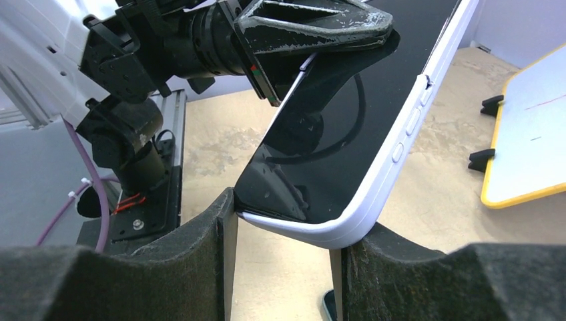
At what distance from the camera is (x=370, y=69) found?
0.416ft

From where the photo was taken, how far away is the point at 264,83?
0.625ft

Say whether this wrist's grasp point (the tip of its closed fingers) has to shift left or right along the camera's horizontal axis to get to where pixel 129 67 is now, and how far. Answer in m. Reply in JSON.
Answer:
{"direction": "left", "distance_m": 0.136}

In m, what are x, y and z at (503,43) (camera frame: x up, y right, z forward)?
(0.278, 0.493, 0.656)

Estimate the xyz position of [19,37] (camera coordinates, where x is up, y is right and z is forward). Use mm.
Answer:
(124, -260, 278)

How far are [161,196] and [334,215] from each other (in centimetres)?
37.2

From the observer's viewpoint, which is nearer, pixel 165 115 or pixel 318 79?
pixel 318 79

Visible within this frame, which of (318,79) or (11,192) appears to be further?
(11,192)

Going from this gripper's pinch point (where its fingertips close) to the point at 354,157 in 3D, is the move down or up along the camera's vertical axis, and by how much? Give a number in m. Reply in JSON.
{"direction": "up", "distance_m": 0.018}

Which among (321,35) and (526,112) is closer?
(321,35)

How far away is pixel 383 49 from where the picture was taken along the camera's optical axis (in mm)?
132

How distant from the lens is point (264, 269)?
0.142 feet

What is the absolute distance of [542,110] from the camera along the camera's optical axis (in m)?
0.373

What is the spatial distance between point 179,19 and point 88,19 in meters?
0.083

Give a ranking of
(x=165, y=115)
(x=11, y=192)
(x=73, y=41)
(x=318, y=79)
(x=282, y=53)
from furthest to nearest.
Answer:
(x=165, y=115), (x=11, y=192), (x=73, y=41), (x=282, y=53), (x=318, y=79)

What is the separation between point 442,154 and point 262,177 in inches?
15.72

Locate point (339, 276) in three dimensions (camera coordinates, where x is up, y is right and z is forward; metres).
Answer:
(-0.013, 0.006, 0.033)

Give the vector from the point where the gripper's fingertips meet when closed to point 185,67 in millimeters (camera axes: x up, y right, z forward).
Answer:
(99, -86, 98)

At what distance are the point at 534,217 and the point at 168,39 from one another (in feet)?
1.446

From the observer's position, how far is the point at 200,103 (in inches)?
24.24

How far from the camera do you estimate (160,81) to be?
261 millimetres

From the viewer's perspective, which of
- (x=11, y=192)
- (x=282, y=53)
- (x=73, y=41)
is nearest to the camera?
(x=282, y=53)

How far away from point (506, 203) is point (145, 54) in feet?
1.255

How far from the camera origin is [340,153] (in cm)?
10.6

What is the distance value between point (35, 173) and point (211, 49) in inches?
18.40

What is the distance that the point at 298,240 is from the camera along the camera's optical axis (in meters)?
0.084

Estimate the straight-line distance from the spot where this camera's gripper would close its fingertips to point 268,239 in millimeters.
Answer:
66
